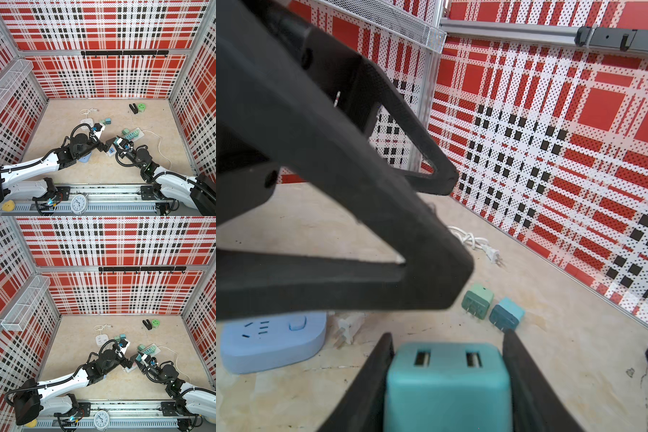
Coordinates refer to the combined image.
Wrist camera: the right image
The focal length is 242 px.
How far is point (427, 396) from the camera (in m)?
0.072
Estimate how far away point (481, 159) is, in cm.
76.0
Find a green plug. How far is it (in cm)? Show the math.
Location: (476, 305)
Edges: (470, 313), (485, 288)
Size in pixels = √((485 − 470)² + (313 − 288)²) = 29 px
Physical size ≈ 4.7 cm
Distance from the camera = focal length × physical size / size in pixels = 242 × 4.7 / 29 = 39.2 cm
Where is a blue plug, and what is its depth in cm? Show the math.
Location: (506, 315)
Edges: (497, 327), (515, 303)
Size in pixels = √((515 − 497)² + (327 − 303)²) = 30 px
Physical size ≈ 4.7 cm
Distance from the camera = focal length × physical size / size in pixels = 242 × 4.7 / 30 = 37.9 cm
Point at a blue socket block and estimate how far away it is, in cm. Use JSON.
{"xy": [272, 340], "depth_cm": 25.3}
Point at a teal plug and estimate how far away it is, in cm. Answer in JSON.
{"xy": [448, 384], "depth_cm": 7.2}
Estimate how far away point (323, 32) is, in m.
0.089
